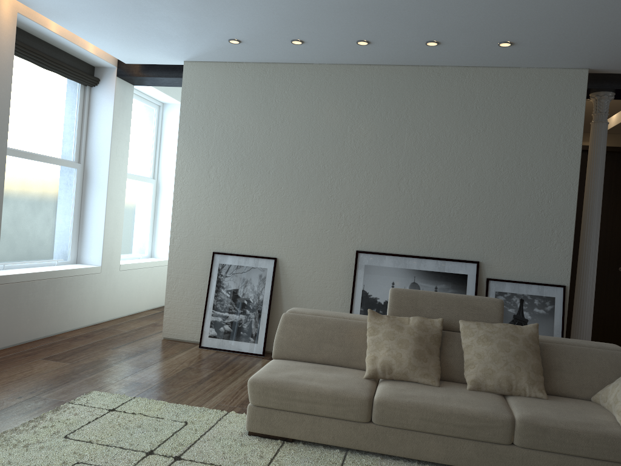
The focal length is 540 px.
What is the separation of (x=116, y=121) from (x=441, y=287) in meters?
4.16

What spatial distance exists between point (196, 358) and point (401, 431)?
2569 mm

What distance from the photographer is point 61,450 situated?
2.91m

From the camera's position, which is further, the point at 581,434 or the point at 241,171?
the point at 241,171

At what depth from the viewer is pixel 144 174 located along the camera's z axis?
25.5ft

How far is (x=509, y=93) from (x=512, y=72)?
20 cm

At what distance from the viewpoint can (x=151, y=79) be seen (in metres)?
6.26

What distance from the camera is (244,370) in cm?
483

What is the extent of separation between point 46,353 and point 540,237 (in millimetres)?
4653

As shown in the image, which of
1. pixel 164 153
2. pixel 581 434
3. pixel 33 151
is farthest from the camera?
pixel 164 153

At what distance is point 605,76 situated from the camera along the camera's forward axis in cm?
519

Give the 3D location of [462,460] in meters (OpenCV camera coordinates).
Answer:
(0.86, 1.28, 3.04)

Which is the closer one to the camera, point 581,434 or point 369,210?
point 581,434

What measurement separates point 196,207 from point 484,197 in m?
2.95

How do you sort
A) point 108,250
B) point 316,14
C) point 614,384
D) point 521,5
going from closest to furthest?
point 614,384 → point 521,5 → point 316,14 → point 108,250

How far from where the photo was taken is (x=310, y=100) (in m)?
5.49

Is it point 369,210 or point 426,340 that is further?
point 369,210

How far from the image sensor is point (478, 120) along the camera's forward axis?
16.9 ft

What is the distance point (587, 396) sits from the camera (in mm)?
3379

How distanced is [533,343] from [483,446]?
0.81m

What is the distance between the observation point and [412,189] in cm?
528

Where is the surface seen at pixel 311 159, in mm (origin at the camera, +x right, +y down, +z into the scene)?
(9, -745, 5485)

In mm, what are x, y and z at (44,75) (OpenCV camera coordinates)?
(-2787, -1649, 5636)
